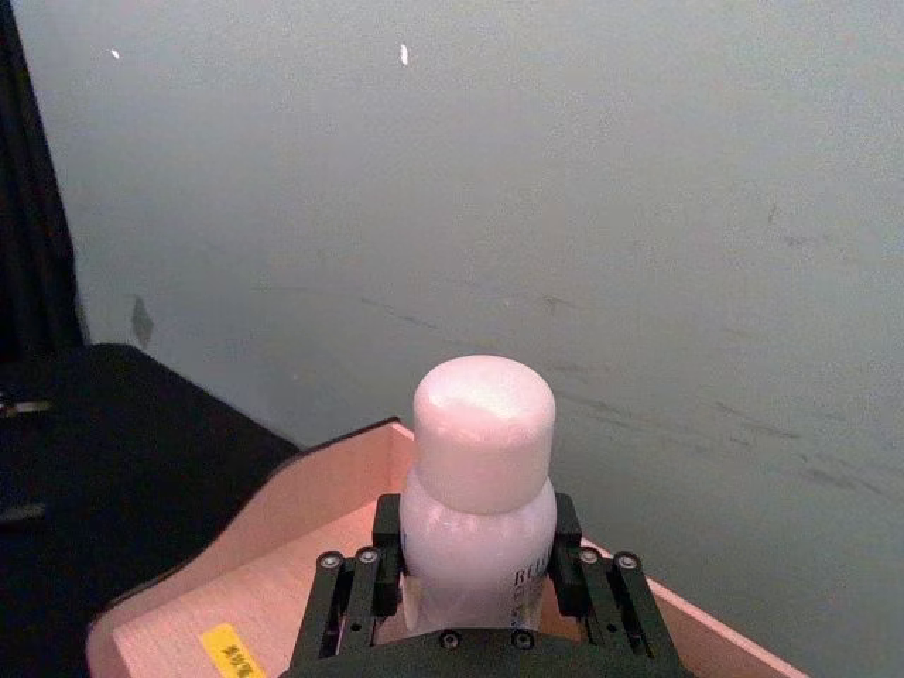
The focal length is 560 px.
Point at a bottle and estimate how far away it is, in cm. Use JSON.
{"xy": [478, 497], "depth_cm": 12.7}
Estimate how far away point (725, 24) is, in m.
0.248
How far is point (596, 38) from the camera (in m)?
0.285
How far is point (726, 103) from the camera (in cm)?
25.6
